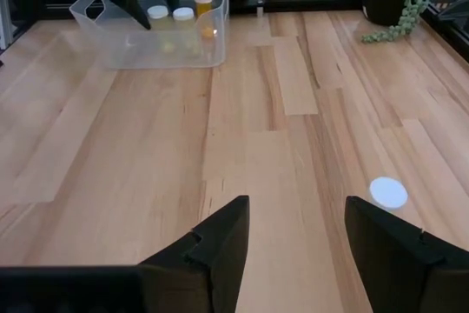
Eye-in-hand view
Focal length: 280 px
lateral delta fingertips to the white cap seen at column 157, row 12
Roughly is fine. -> Should be 0.17 m left.
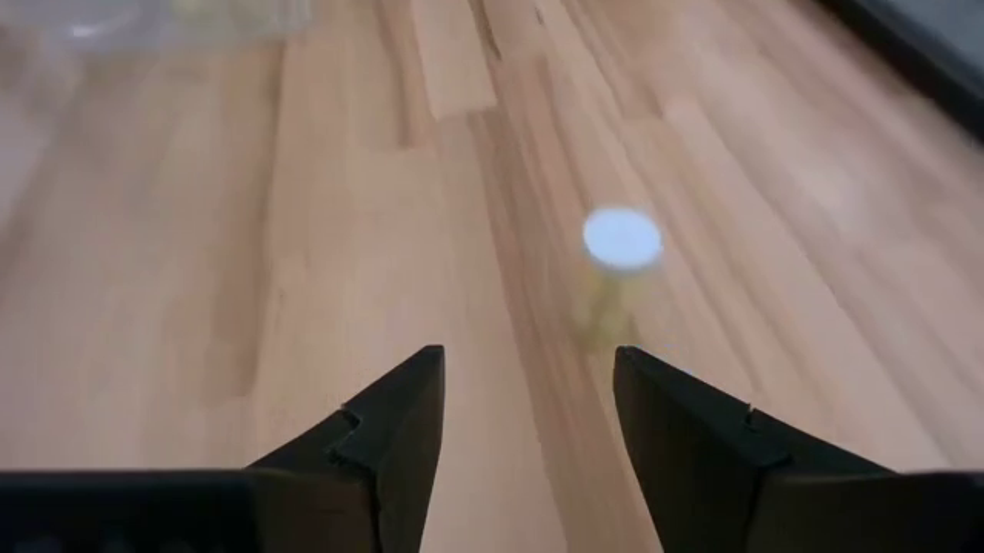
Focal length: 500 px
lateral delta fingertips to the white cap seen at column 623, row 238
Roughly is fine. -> Should be 0.03 m right.
